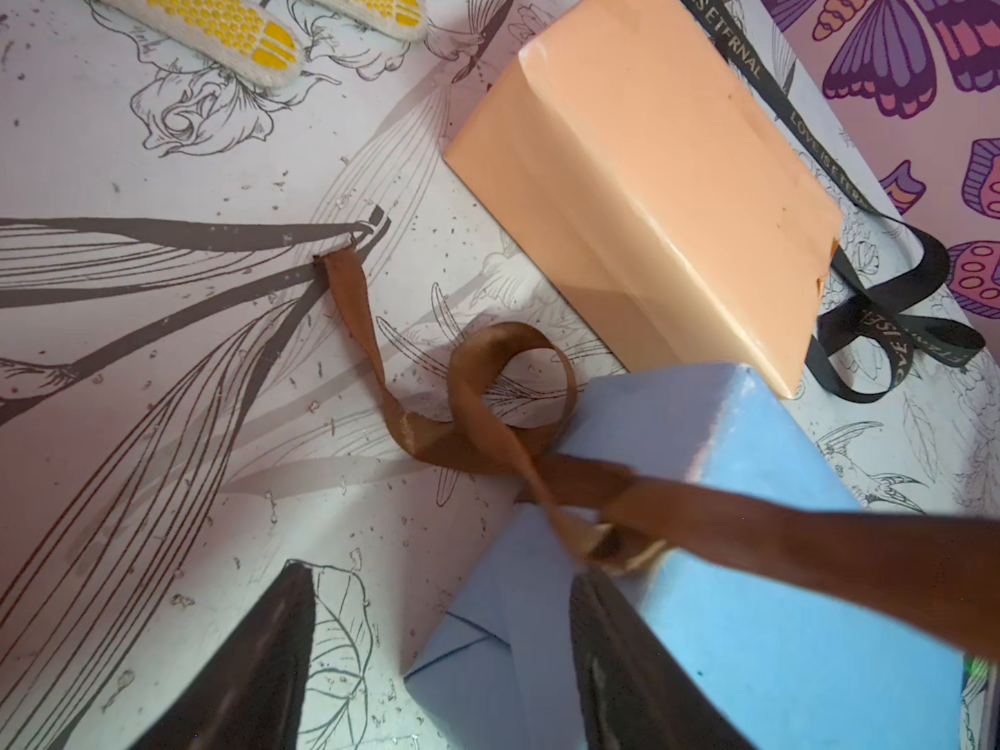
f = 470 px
The bare peach box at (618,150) is located 15.6 centimetres from the end effector's fingertips.
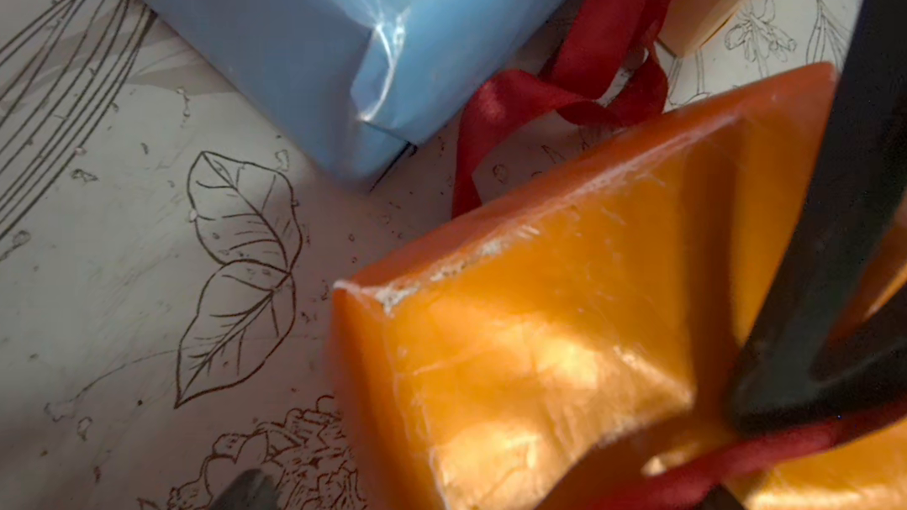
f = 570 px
The bare orange gift box at (535,343) is located 2.7 centimetres from the end effector's fingertips.
